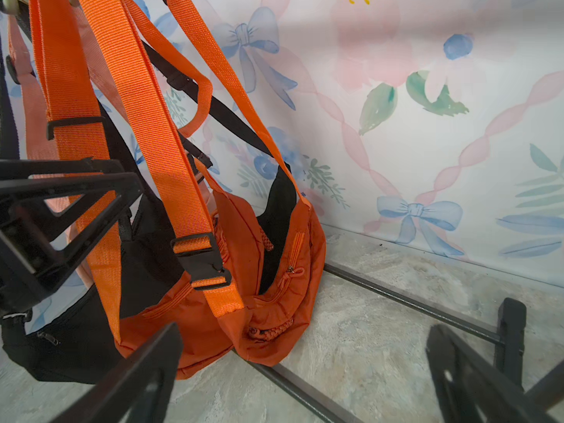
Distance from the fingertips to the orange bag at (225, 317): 9.8 inches.
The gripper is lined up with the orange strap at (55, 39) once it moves 8.4 inches to the left and 3.9 inches up.
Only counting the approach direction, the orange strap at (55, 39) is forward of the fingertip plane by 7.2 inches.
